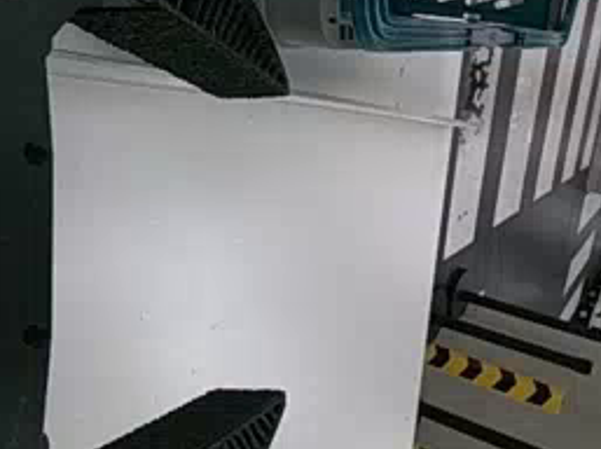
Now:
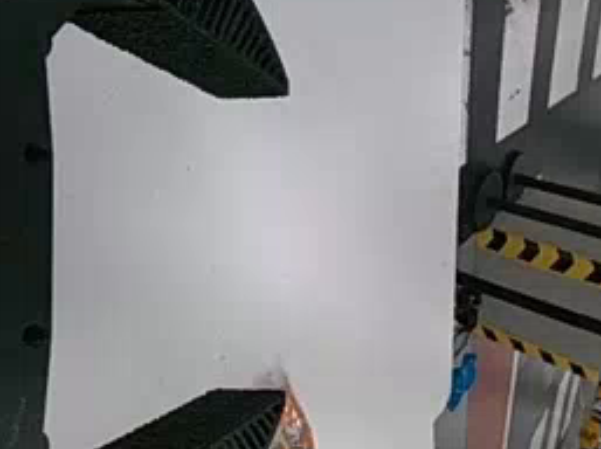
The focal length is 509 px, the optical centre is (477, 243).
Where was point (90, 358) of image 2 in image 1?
out of view
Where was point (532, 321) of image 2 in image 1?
[470, 446]
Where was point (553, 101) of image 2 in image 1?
[498, 221]
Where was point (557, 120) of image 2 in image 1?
[501, 238]
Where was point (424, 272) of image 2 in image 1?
[387, 433]
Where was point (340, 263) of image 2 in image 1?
[313, 441]
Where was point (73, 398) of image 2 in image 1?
out of view
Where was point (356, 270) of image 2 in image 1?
[327, 444]
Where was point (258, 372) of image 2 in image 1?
out of view
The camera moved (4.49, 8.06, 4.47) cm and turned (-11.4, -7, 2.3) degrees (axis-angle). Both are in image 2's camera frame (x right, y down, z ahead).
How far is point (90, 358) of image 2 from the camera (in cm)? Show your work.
Match in image 1: out of view, so can't triangulate
Depth: about 31.9 cm
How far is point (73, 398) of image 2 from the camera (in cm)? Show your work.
Match in image 1: out of view, so can't triangulate
Depth: about 31.8 cm
